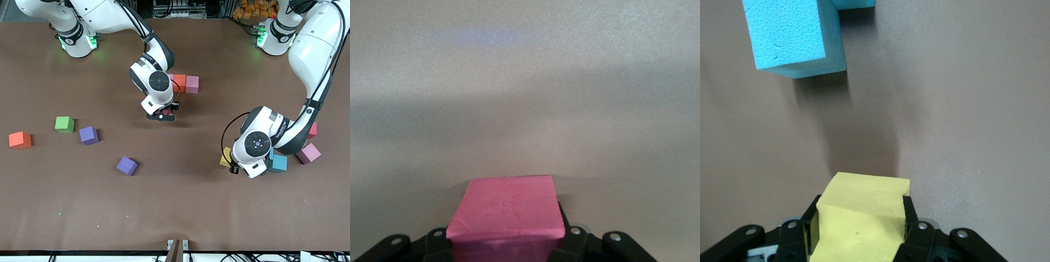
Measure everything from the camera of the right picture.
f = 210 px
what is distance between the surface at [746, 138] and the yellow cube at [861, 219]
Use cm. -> 19.1 cm
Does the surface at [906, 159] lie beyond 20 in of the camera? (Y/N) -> N.
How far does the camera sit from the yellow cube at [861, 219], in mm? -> Roughly 125 mm.
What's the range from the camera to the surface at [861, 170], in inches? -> The depth is 9.1 in.
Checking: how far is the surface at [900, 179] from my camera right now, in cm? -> I'd estimate 17.2 cm.
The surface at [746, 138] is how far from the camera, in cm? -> About 24.4 cm from the camera.
